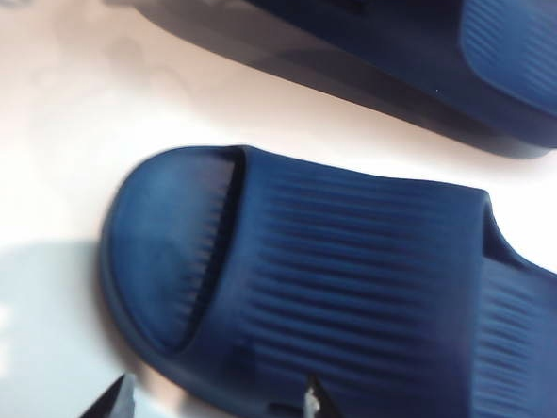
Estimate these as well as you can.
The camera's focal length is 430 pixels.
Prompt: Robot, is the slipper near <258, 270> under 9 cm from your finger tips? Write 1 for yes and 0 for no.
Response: 1

